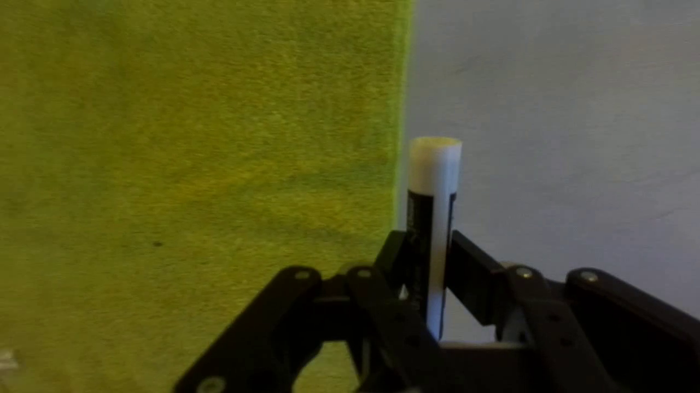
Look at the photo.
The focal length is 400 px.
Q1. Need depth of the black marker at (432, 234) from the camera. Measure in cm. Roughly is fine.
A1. It's about 15 cm away.

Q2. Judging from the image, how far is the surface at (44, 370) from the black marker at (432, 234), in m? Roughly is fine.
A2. roughly 0.34 m

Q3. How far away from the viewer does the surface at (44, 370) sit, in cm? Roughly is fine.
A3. Close to 31 cm.

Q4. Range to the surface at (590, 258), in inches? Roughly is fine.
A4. 10 in or so.

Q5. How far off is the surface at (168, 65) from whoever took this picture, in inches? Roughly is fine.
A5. Maybe 9 in.

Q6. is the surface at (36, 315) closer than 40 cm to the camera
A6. Yes

